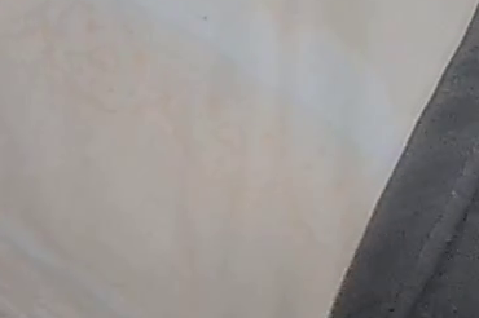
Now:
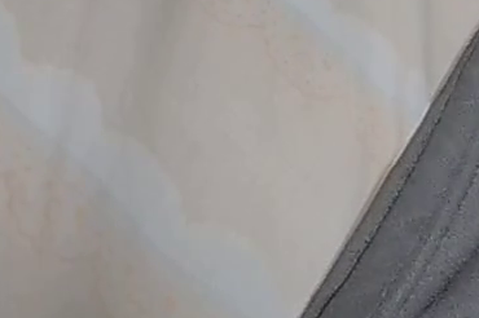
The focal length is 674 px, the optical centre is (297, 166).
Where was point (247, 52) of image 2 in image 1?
out of view
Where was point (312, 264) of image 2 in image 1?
out of view
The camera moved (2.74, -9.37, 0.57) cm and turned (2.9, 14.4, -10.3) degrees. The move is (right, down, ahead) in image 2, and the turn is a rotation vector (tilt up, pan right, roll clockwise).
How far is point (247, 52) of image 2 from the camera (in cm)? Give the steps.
Same point in image 1: out of view, so can't triangulate
Depth by eye ~ 17.5 cm
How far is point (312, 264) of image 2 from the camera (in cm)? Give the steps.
Same point in image 1: out of view, so can't triangulate
Depth by eye ~ 16.6 cm
